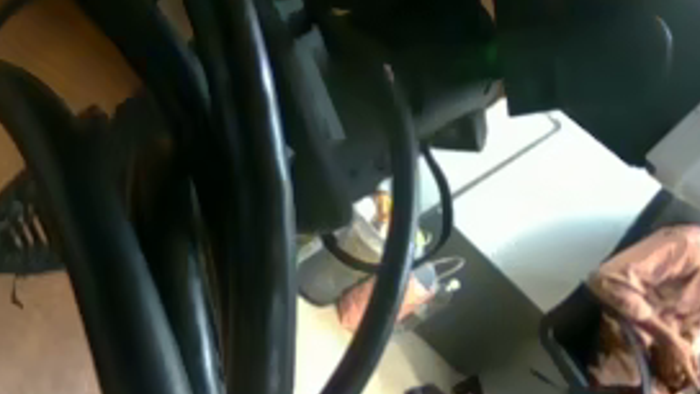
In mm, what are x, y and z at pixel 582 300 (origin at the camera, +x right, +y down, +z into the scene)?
(666, 301, 2480)

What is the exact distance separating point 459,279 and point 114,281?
2.824 metres

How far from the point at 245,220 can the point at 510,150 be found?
8.560ft

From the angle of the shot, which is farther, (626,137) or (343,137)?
(626,137)

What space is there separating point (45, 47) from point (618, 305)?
1938 millimetres

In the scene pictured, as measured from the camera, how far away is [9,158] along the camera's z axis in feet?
1.979

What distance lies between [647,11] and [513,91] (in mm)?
50

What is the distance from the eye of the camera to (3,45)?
27.10 inches

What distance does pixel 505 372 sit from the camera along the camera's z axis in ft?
9.467

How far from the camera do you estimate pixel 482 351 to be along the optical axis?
2.915 metres

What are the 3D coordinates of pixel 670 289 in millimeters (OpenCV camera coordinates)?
(872, 258, 2372)

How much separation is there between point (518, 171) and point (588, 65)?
2.442 meters

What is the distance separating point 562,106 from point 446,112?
0.043m

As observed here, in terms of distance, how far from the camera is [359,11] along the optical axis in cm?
31.9

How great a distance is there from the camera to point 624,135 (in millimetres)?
311

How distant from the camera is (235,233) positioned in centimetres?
8.6

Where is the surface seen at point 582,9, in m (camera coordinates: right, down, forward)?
(0.078, -0.063, 0.295)

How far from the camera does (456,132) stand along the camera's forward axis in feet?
1.142

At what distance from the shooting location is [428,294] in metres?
2.698
